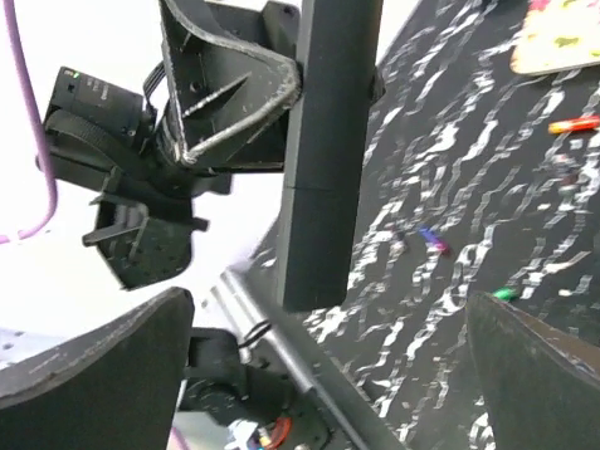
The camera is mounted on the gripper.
depth from camera for the spot at (464, 138)
In cm, please. 56.4 cm
depth from camera for the spot at (204, 262)
In cm, please. 83.6 cm
depth from camera for the spot at (44, 282)
In cm, please. 73.4 cm
